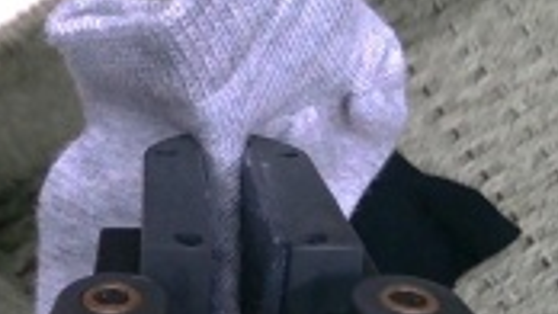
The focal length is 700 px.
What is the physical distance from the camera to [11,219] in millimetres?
270

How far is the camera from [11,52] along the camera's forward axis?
176 mm

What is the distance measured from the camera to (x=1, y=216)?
0.881 ft

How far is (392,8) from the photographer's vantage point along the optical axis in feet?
0.998

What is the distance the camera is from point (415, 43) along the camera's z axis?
0.995ft

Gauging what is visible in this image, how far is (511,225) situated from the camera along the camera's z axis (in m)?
0.276

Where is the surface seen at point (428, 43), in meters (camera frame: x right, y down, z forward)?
(0.060, -0.047, 0.304)

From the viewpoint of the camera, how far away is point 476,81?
30.4 cm

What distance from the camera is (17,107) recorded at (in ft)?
0.691

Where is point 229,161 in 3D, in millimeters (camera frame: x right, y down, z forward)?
(-9, 1, 119)

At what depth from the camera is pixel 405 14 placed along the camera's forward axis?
30.5 centimetres

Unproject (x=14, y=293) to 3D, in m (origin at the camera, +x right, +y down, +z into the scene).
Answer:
(-0.098, 0.051, 0.245)
